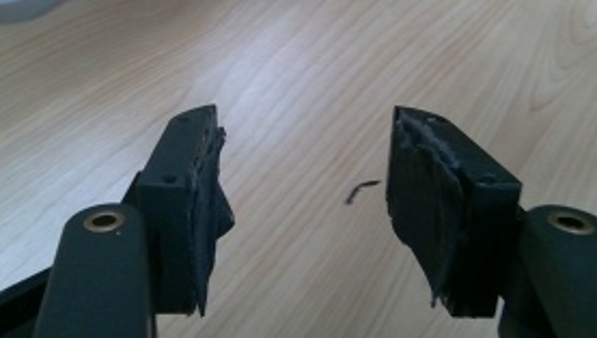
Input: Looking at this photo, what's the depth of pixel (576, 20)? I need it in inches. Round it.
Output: I'd say 12 in.
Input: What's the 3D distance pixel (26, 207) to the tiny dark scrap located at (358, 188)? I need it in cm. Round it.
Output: It comes to 13 cm.
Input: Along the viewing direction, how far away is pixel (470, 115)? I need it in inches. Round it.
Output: Approximately 10 in.
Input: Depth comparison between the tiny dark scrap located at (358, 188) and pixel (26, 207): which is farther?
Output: Probably the tiny dark scrap located at (358, 188).
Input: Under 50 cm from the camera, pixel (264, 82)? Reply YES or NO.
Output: YES
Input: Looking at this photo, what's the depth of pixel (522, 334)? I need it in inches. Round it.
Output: Pixel (522, 334) sits about 3 in away.
